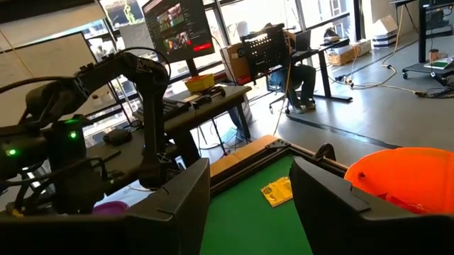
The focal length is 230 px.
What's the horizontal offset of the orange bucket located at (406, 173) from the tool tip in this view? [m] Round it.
About 0.27 m right, I think.
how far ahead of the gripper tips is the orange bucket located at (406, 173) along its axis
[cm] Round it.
Close to 22 cm.
